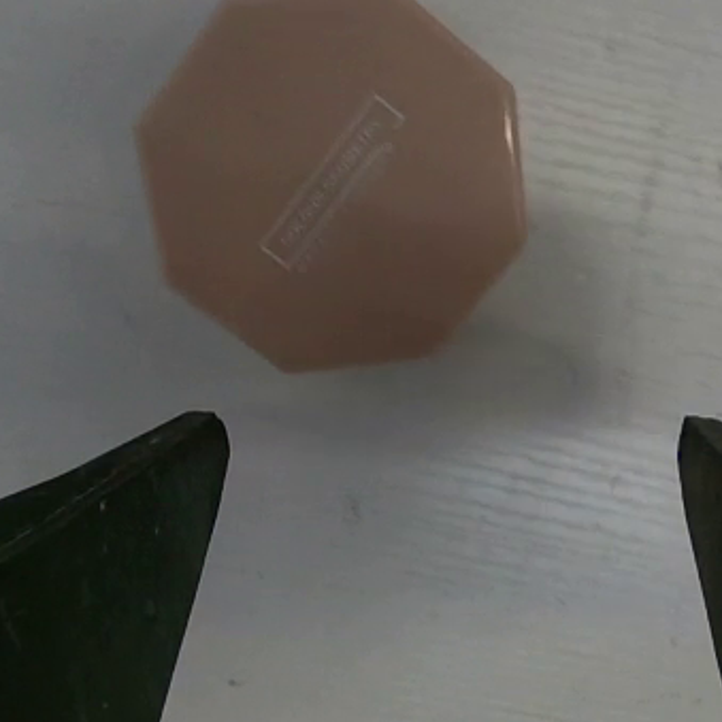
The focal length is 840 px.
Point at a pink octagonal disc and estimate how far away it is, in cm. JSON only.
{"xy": [333, 173], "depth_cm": 14.0}
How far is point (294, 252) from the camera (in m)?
0.143
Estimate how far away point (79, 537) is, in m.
0.098
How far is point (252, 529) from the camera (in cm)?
18.5
